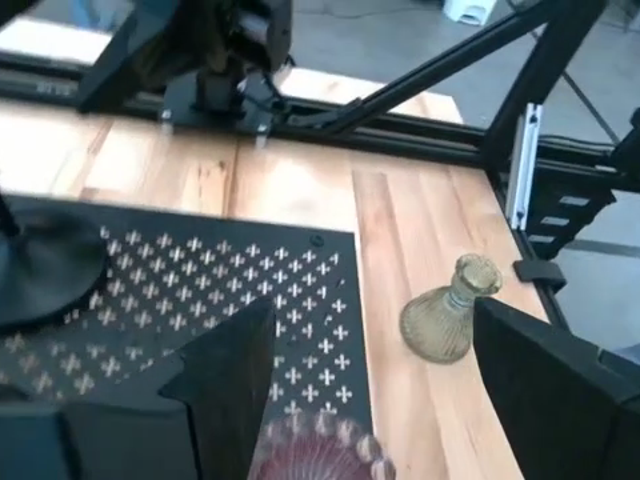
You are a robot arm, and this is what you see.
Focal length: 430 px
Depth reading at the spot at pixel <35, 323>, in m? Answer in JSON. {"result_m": 0.190}
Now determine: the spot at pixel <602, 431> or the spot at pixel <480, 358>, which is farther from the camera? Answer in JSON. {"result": "spot at pixel <480, 358>"}
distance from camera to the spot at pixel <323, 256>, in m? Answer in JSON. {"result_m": 0.253}
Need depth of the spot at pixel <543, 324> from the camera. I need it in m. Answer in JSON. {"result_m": 0.084}
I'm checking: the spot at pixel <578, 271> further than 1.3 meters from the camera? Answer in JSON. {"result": true}
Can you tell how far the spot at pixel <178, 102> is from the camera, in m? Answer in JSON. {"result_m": 0.511}
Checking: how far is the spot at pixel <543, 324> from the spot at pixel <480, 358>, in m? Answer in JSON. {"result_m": 0.019}
